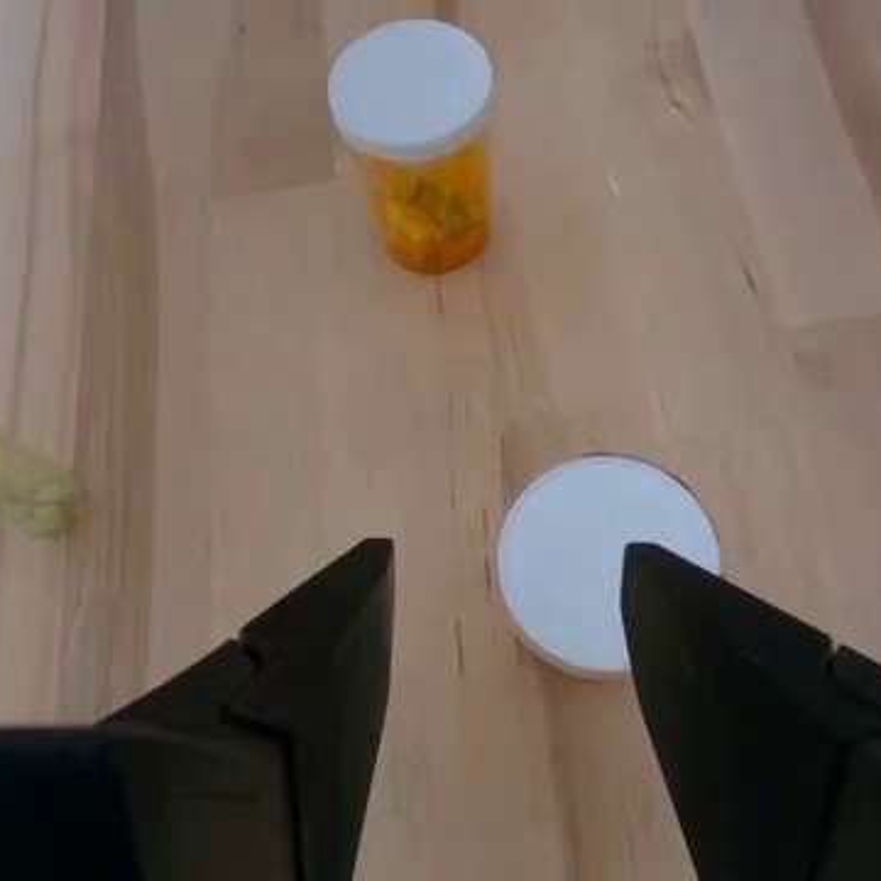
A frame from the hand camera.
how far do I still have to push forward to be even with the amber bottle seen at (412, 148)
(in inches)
4.9 inches.
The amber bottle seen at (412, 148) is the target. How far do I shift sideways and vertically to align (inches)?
0.8 inches to the left, then 2.3 inches up.
